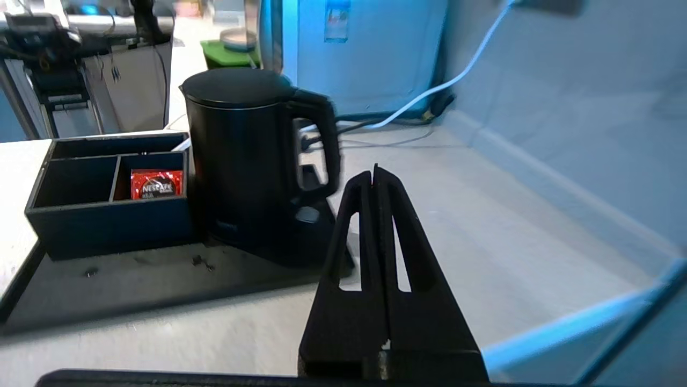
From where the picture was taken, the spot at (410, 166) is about 0.645 m away.
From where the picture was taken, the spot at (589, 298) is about 0.414 m away.
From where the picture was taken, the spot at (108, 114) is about 1.586 m away.
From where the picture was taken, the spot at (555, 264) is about 0.457 m away.
